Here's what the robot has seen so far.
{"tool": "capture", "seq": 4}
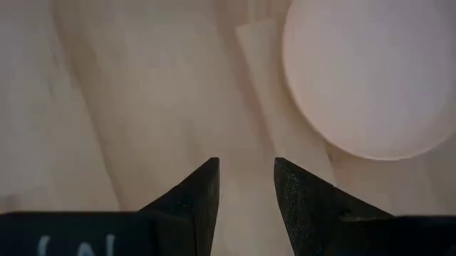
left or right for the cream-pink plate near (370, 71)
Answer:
Right
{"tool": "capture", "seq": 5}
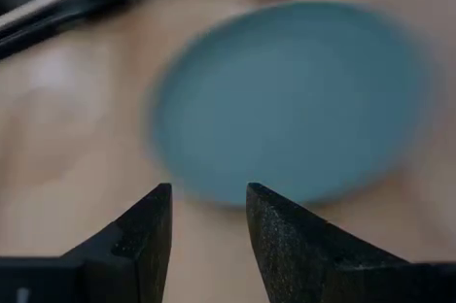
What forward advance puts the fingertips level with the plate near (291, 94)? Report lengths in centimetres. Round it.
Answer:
14 cm
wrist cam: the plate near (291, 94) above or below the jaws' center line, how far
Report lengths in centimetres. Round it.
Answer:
Up by 1 cm
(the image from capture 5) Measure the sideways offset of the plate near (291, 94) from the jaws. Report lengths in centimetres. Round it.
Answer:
Right by 7 cm
